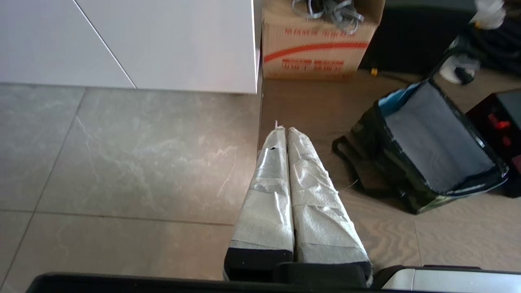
Q: What's the depth of the grey tile seen at [38, 107] in this frame (m)? Leave out the unit.
A: 0.842
Q: Give the depth of the camouflage bag relative to the camera. Use m. Leave out the unit.
A: 0.754
Q: How broad is the camouflage bag (m)? Leave out the unit.
A: 0.296
Q: I want to know how far the grey tile seen at [38, 107] is from the camouflage bag seen at [434, 161]. Use m. Leave out the unit.
A: 1.257
